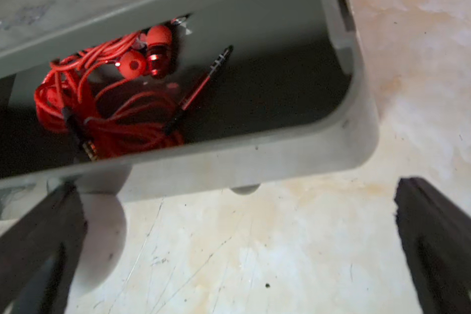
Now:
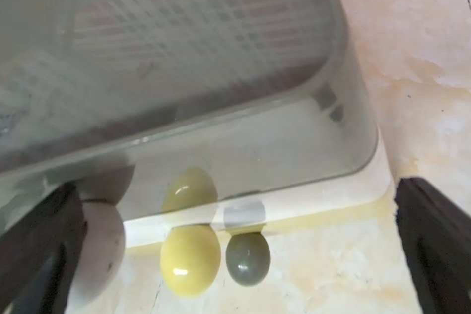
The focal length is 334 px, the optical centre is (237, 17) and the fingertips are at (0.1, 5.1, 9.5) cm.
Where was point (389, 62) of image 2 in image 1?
out of view
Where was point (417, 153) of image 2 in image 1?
[400, 70]
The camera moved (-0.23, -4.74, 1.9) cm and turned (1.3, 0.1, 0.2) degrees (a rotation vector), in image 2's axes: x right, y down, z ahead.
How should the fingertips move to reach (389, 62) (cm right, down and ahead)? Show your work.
In image 1: out of view, so can't triangulate
Estimated depth ≈ 27.7 cm
Right of the camera ≈ 12.6 cm
Down from the camera ≈ 3.5 cm
Offset = (right, down, depth) − fingertips = (12.6, 3.5, 27.7) − (0.1, 5.1, 9.5) = (12.5, -1.6, 18.2) cm
Between the fingers? no
